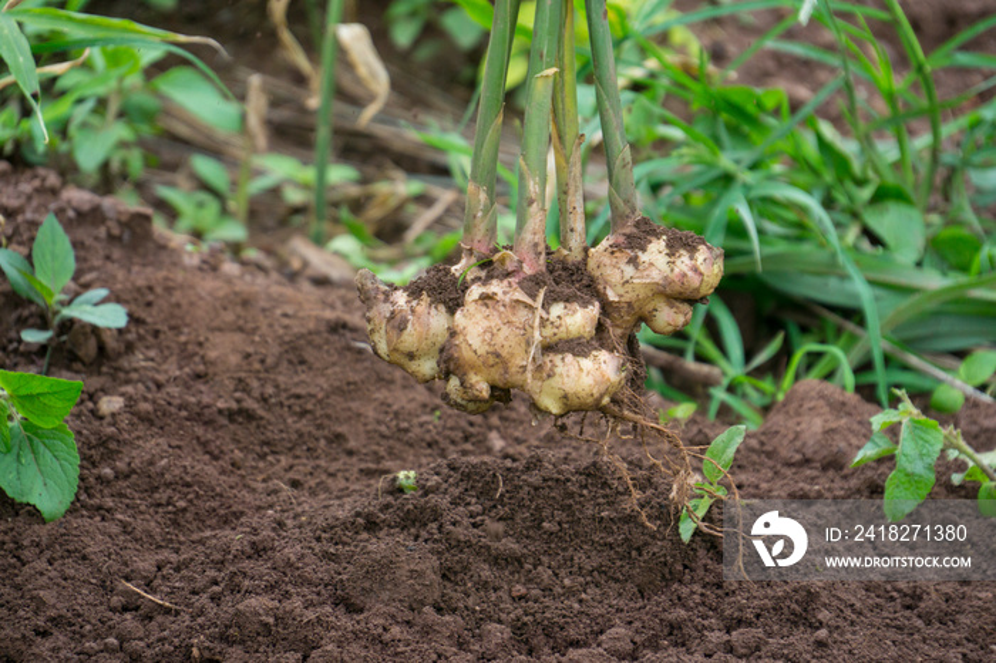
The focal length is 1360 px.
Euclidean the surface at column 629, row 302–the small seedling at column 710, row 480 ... 102 mm
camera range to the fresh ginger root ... 598 mm
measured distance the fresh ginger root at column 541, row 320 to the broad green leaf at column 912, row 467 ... 195 mm
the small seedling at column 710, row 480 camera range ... 657 mm
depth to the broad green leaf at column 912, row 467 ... 641 mm
